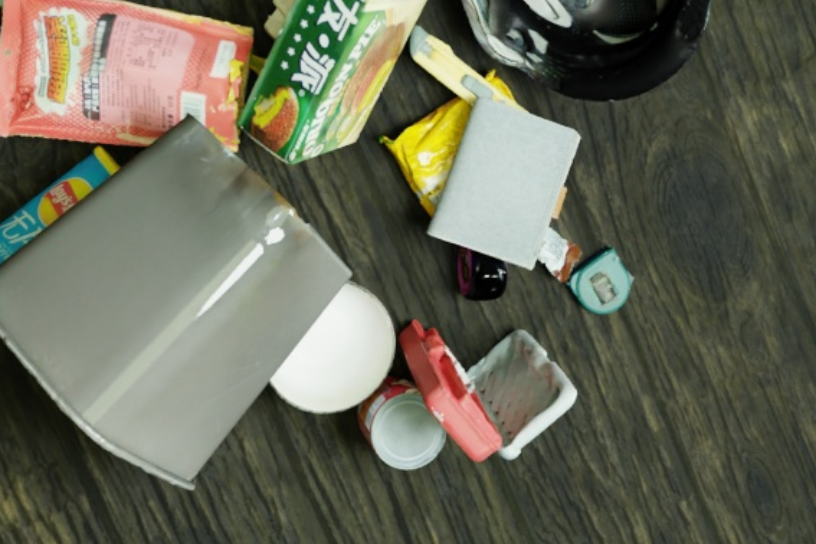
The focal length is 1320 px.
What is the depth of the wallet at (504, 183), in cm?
116.2
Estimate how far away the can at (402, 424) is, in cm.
115.9
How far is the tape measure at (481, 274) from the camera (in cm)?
119.3
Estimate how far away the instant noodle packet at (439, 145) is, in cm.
119.4
